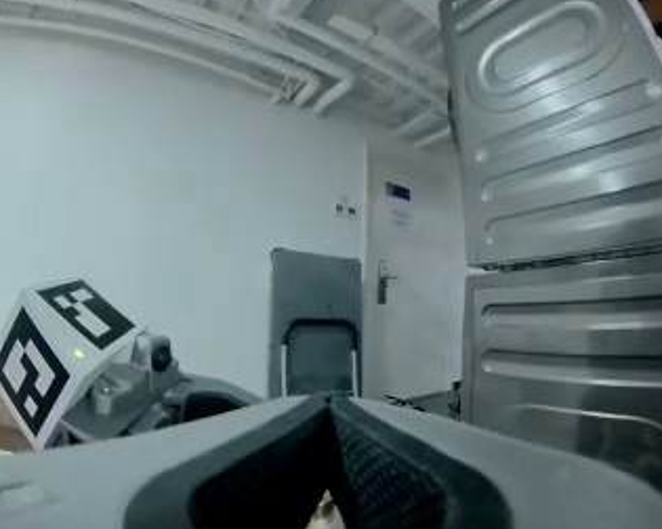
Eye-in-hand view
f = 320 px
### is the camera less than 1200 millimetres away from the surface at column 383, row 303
no

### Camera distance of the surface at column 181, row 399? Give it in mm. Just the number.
192

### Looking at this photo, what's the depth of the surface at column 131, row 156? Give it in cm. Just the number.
157.4

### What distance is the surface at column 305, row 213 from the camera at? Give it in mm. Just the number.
2160

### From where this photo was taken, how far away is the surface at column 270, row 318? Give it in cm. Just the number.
181.2

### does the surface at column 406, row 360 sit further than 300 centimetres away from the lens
no

